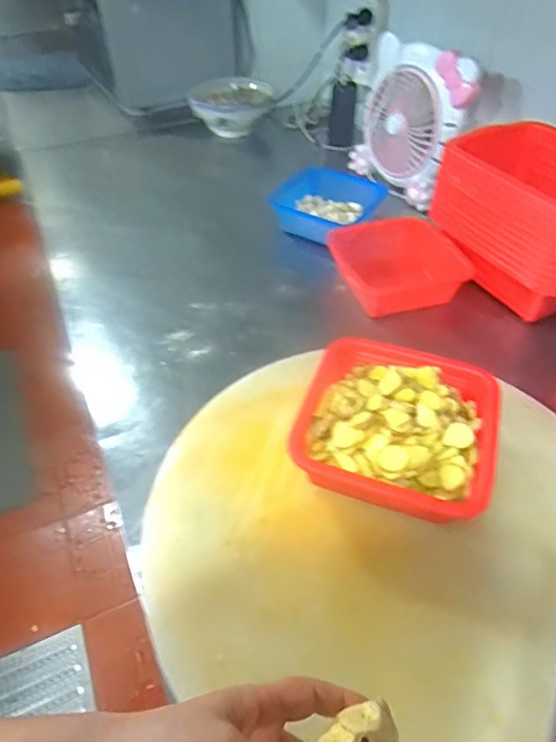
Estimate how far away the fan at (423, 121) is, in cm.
94.2
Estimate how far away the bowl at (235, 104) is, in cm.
125.0
